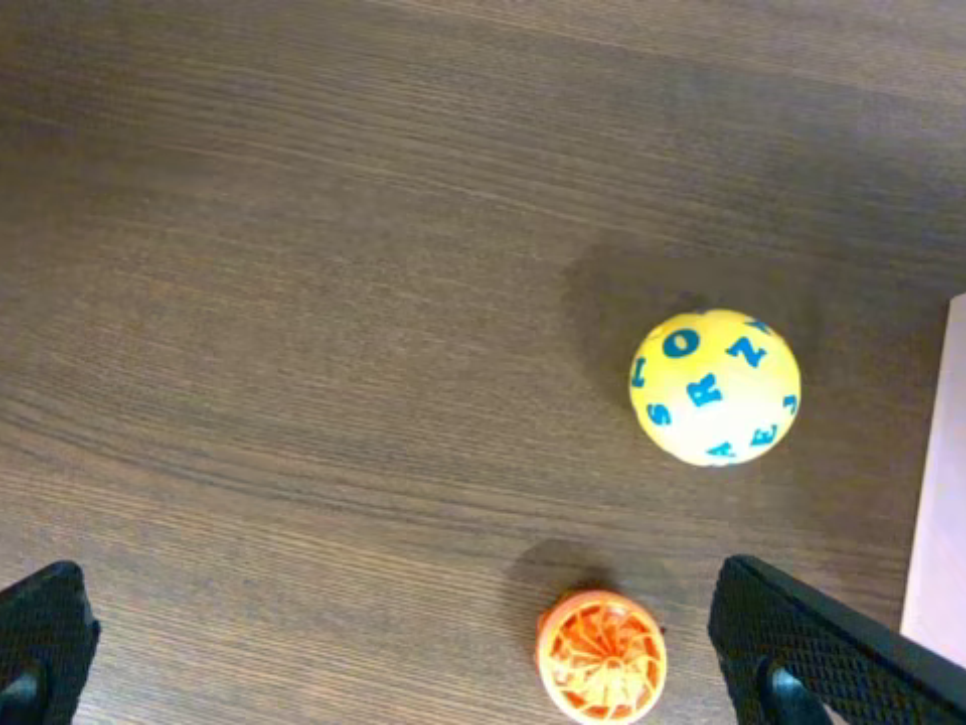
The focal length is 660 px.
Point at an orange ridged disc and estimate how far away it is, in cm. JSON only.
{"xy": [600, 645], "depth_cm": 26.5}
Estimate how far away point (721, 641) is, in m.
0.094
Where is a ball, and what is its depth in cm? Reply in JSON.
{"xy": [713, 369], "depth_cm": 25.0}
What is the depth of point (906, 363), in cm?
31.4
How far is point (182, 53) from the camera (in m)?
0.355
